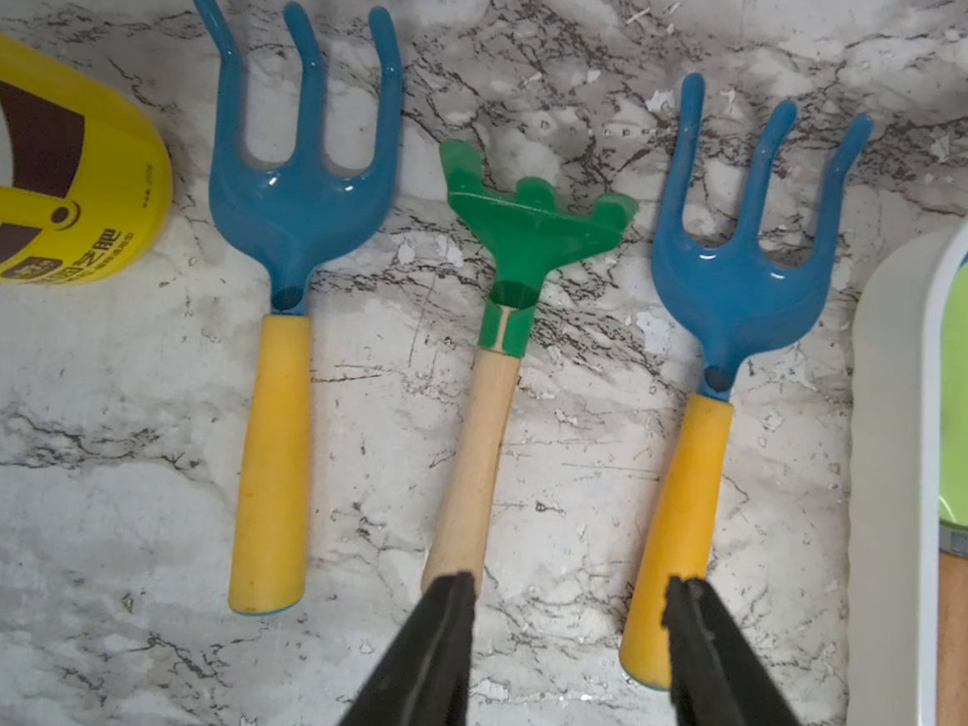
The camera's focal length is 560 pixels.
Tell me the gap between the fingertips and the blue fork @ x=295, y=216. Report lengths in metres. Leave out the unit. 0.180
